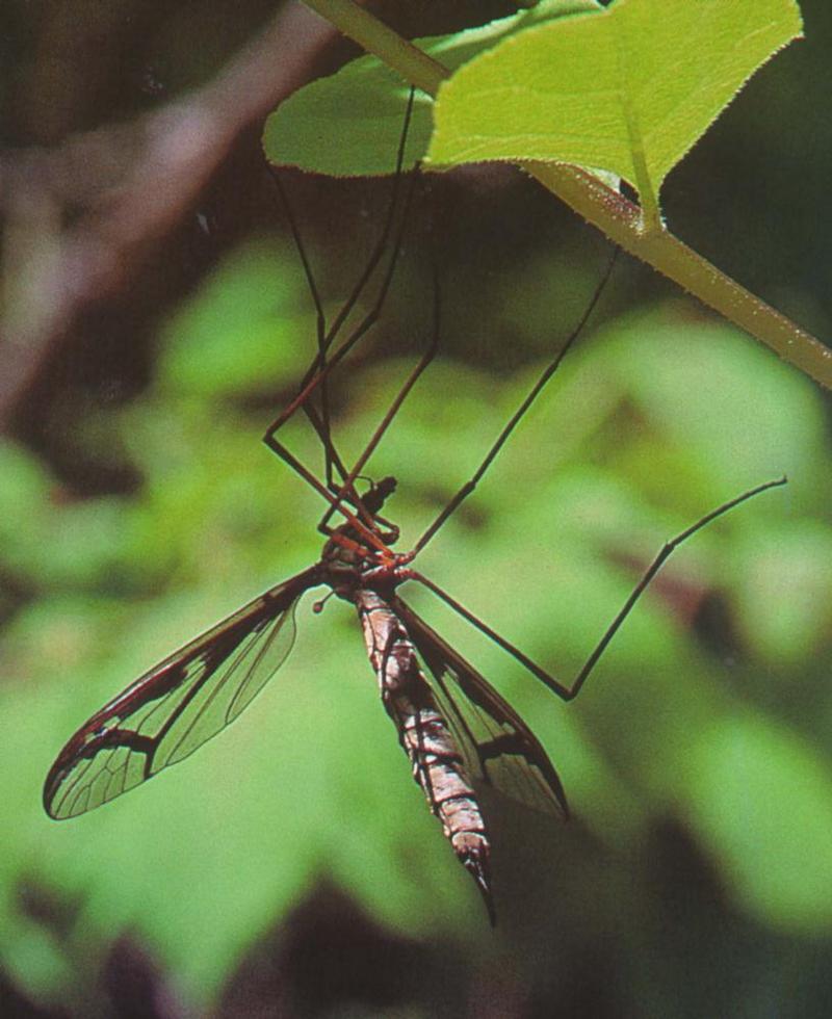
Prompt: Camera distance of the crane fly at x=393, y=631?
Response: 14 cm

